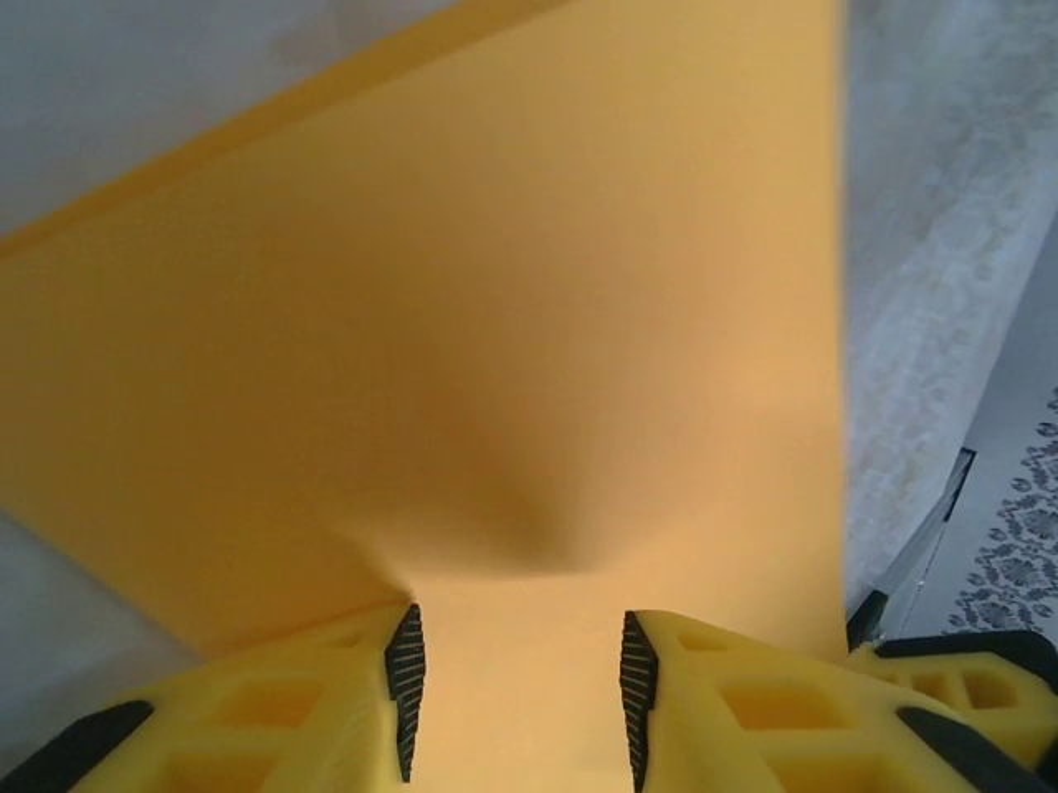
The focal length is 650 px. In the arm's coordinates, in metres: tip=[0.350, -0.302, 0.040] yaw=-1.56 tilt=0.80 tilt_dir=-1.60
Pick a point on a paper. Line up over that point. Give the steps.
Paper: at (496, 331)
Going straight down, the gripper lands at: (447, 581)
Error right in the image ≈ 0.012 m
Error up in the image ≈ 0.040 m
Image right, in the arm's axes = (cos(yaw), sin(yaw)) = (cos(-1.56), sin(-1.56)) = (0.011, -1.000)
Image up, in the arm's axes = (-sin(yaw), cos(yaw)) = (1.000, 0.011)
Move = error right × image right + error up × image up = 0.012 × (0.011, -1.000) + 0.040 × (1.000, 0.011) = (0.040, -0.012) m
New position = tip + move = (0.350, -0.302) + (0.040, -0.012) = (0.390, -0.314) m
Distance to move = √(0.040² + (-0.012)²) = 0.042 m
Lined up before the move (within 0.02 m)? 0.042 ≥ 0.02, so no
